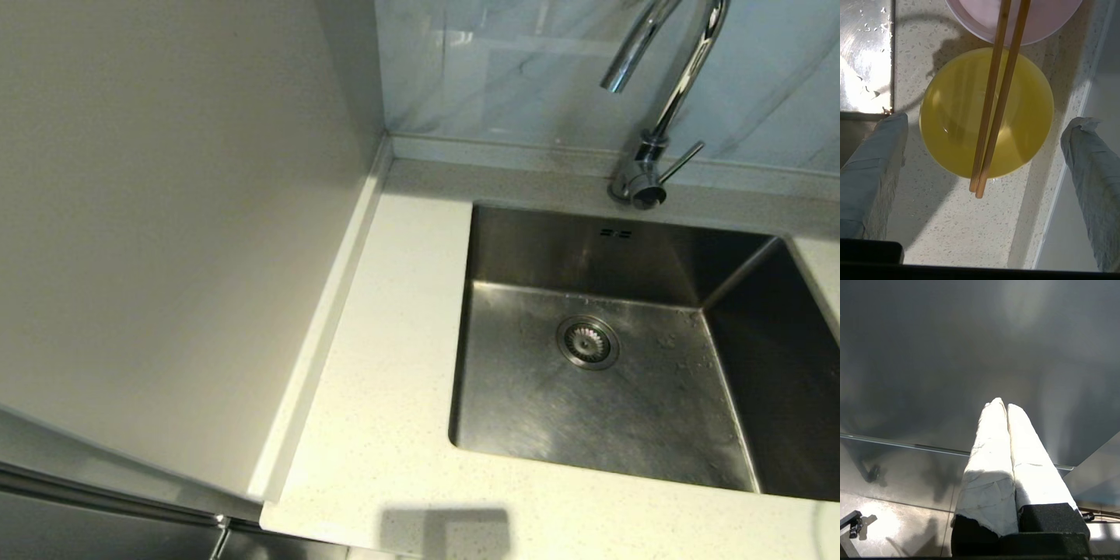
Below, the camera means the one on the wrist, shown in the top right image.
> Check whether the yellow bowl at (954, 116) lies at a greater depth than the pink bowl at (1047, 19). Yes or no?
Yes.
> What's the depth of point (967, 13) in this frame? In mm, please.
214 mm.
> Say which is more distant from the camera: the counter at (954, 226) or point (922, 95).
The counter at (954, 226).
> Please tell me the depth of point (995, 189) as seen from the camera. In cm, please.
31.0 cm.
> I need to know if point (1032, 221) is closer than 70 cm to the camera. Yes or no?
Yes.
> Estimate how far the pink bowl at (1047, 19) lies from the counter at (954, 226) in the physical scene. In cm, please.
25.2 cm.
